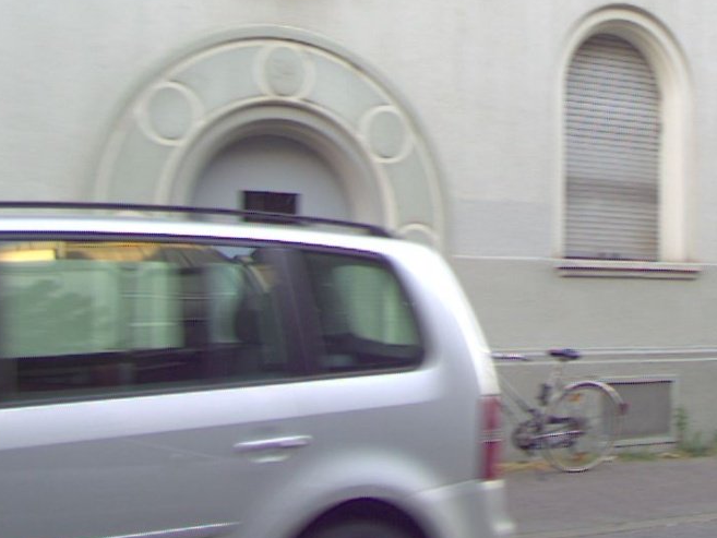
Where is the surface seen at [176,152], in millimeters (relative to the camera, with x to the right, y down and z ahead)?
(-1215, -763, 7543)

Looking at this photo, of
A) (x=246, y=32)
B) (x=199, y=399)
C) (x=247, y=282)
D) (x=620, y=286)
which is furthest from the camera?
(x=620, y=286)

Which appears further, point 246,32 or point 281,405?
point 246,32

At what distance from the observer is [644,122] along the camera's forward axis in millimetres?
9450

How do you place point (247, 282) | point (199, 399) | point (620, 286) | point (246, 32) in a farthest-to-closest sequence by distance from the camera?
1. point (620, 286)
2. point (246, 32)
3. point (247, 282)
4. point (199, 399)

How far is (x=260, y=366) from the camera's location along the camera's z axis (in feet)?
11.9

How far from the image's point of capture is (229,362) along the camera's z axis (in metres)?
3.67

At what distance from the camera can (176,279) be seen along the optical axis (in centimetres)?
489

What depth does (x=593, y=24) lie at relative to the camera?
9.29 m

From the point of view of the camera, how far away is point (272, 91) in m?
7.82

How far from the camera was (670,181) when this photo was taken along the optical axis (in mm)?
9335

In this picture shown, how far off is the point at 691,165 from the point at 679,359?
1673 mm

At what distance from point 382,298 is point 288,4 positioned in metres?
4.46

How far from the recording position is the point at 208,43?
7623 mm

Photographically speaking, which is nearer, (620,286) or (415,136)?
(415,136)

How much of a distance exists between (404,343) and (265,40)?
4440mm

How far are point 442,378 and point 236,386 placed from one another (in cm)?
77

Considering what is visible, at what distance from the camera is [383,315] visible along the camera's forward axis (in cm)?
390

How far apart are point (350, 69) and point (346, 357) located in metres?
4.55

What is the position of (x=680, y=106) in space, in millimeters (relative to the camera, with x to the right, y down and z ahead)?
(2878, -1403, 9321)

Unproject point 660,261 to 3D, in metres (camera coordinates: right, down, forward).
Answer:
(2.62, -0.07, 9.08)

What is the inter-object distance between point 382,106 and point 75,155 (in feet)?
7.29

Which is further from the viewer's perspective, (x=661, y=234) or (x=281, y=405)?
(x=661, y=234)
